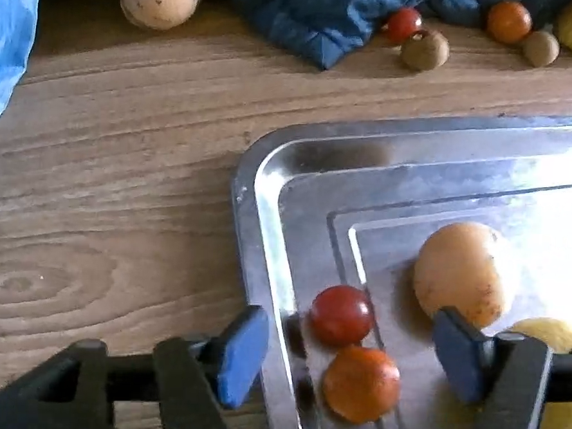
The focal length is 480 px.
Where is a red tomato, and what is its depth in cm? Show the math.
Pixel: (342, 316)
Edges: (309, 327), (369, 307)
Size in the image = sqrt((369 - 309)**2 + (327 - 307)**2) = 63 px
True size ~ 2.6 cm
Distance = focal length * true size / size in the image = 480 * 2.6 / 63 = 19.8 cm
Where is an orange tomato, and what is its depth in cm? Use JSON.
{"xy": [361, 383], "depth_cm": 17.0}
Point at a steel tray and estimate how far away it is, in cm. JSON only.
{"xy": [257, 205], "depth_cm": 20.9}
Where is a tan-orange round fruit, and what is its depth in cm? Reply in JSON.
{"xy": [463, 276], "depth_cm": 18.9}
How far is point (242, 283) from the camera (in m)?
0.191
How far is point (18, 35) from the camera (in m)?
0.211
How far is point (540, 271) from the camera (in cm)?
24.0
